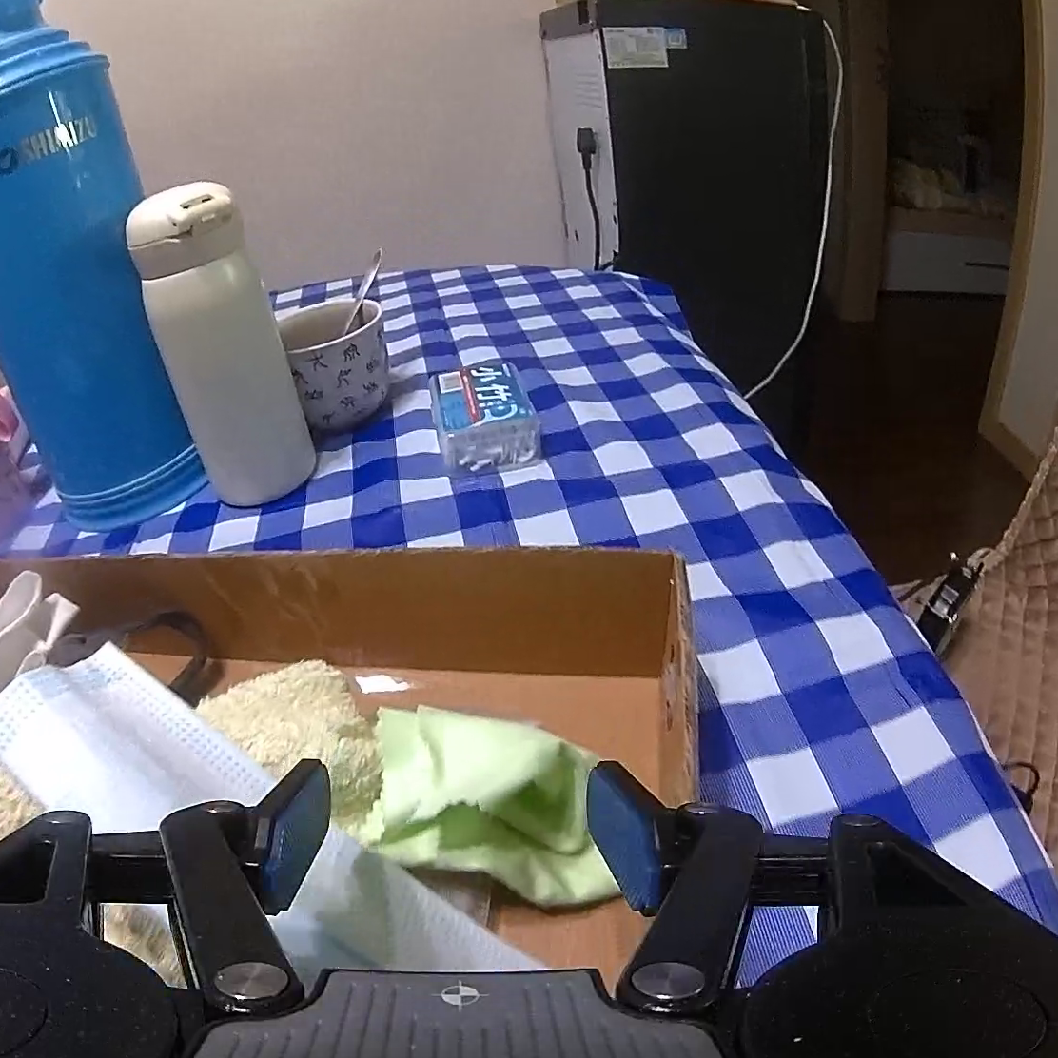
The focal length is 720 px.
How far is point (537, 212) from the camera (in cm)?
99.5
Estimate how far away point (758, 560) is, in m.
0.31
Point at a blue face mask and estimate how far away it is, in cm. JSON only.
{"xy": [118, 735], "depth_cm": 16.6}
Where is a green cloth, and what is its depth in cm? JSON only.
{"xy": [488, 804], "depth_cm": 19.3}
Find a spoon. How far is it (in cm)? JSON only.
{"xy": [364, 289], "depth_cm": 45.1}
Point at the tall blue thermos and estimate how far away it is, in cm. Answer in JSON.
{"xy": [51, 270], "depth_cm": 31.8}
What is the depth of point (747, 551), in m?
0.32
